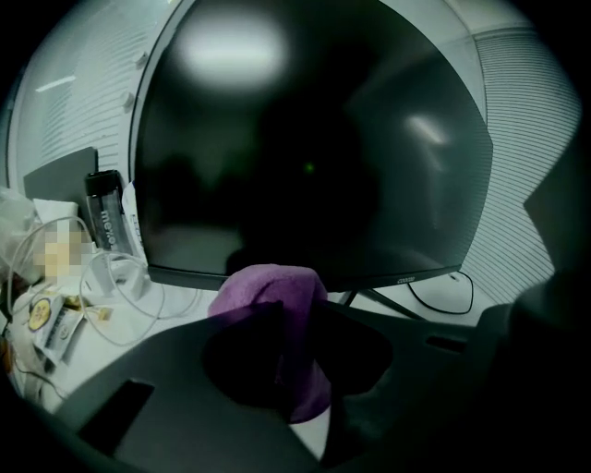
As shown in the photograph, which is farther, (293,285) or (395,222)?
(395,222)

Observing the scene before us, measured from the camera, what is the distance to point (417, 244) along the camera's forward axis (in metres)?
0.150

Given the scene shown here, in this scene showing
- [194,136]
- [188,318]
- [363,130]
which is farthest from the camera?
[188,318]

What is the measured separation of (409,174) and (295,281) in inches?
5.64

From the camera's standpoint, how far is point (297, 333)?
8.3cm

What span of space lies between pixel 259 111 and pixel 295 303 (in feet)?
0.406

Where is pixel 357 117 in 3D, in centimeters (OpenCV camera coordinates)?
(4.6, -8.7, 7.9)

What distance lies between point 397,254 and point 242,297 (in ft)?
0.555

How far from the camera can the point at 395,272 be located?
15.8 cm

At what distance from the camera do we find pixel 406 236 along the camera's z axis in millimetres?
137

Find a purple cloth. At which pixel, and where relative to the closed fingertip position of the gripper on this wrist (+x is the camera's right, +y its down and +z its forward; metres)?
[272,288], offset (-0.023, -0.018, -0.020)

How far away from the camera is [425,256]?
166mm

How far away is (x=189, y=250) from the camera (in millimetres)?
91

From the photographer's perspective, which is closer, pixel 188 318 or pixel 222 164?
pixel 222 164

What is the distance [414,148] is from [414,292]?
39.5 cm

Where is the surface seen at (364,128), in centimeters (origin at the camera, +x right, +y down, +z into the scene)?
(5.2, -8.0, 8.4)

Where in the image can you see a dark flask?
(102, 210)

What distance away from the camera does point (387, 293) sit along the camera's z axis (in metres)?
0.292

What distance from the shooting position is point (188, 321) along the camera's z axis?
16.1 cm
